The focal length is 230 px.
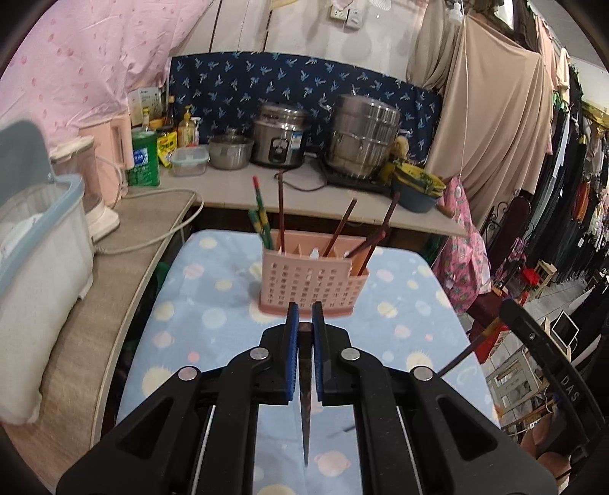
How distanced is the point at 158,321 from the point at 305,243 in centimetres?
30.5

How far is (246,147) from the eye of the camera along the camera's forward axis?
0.83 m

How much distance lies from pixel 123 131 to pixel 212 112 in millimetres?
702

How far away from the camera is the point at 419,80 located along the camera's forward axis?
3.103 feet

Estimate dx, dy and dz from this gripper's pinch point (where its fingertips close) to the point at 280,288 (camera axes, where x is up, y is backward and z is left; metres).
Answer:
(-0.033, -0.252, 0.041)

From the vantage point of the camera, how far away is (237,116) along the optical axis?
101.6cm

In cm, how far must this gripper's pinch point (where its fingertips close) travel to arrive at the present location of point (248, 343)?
28.0

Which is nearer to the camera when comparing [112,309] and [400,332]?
[112,309]

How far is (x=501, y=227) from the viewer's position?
1.09m

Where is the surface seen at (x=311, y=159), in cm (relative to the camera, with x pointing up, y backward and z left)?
(45.3, -115.5, -3.5)

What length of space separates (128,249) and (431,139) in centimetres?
136.5

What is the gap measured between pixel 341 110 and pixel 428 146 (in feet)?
1.96

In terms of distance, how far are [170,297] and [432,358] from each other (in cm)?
53.1

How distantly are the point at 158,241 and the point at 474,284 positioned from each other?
4.161ft

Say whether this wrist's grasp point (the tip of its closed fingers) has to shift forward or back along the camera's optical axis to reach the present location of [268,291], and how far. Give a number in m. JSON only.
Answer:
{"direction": "forward", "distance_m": 0.260}

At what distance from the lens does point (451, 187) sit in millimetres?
1066

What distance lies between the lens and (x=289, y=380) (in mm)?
70

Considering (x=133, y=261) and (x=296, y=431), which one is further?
(x=133, y=261)

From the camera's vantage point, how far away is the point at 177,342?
0.33m

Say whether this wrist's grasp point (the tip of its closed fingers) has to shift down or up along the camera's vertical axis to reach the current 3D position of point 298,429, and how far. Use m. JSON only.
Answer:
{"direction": "down", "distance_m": 0.225}

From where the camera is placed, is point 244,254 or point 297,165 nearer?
point 244,254

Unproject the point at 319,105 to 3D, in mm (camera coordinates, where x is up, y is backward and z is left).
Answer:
(695, -1000, -72)

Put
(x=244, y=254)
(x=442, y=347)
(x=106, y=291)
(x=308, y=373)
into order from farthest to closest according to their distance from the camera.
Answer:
(x=244, y=254), (x=442, y=347), (x=106, y=291), (x=308, y=373)

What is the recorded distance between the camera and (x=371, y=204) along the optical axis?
0.83 meters

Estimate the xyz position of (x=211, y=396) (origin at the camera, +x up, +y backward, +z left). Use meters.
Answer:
(-0.051, -0.063, 0.032)

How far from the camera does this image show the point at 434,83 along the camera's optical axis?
0.91 metres

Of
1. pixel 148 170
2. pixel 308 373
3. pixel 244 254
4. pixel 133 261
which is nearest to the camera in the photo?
pixel 308 373
